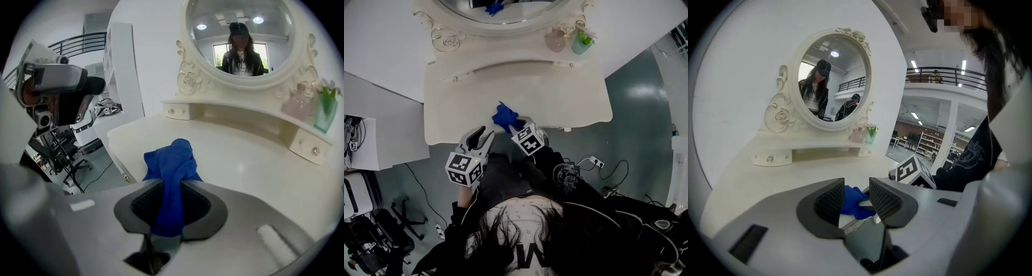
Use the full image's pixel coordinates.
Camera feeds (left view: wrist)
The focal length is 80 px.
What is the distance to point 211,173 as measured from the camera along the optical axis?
0.434 feet

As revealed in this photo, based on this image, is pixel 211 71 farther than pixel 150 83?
No

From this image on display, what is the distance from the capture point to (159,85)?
0.62 metres

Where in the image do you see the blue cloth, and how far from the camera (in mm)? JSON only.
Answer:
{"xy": [174, 156], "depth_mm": 117}

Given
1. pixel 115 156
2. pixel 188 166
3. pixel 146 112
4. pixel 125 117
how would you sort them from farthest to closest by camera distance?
pixel 146 112 > pixel 125 117 > pixel 115 156 > pixel 188 166

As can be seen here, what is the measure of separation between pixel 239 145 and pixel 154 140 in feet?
0.79

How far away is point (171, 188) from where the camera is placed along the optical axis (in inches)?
3.60

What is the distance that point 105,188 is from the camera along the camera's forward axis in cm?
81.0

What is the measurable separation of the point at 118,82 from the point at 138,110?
0.40 metres

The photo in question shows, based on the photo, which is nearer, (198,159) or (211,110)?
(198,159)

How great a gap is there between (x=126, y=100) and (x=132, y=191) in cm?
99.7

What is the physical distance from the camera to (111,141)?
0.899ft

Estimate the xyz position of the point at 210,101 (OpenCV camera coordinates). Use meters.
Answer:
(0.130, -0.125, 0.251)

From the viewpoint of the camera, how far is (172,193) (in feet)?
0.29

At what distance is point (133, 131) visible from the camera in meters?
0.34

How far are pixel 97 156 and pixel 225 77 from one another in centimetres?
225.1

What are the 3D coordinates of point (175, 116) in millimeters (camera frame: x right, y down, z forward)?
(17, -104, 388)

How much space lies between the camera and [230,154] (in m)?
0.16
